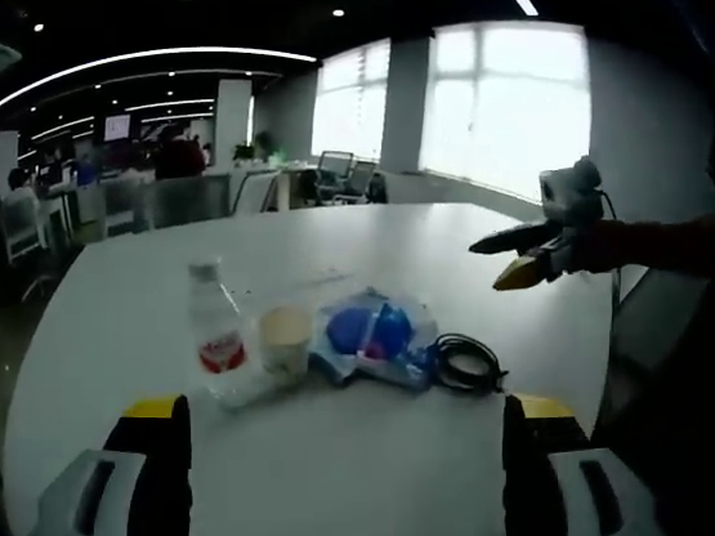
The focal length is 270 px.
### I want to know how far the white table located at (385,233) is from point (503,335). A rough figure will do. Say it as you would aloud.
forty-seven centimetres

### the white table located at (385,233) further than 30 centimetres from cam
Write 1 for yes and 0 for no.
1

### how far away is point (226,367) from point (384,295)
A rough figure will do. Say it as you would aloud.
thirty-one centimetres

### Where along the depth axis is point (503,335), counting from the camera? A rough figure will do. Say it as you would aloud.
forty centimetres

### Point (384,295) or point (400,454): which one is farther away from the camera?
point (384,295)

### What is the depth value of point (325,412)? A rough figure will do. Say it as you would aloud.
twenty-eight centimetres

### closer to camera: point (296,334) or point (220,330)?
point (220,330)

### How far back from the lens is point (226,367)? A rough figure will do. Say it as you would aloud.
twenty-six centimetres

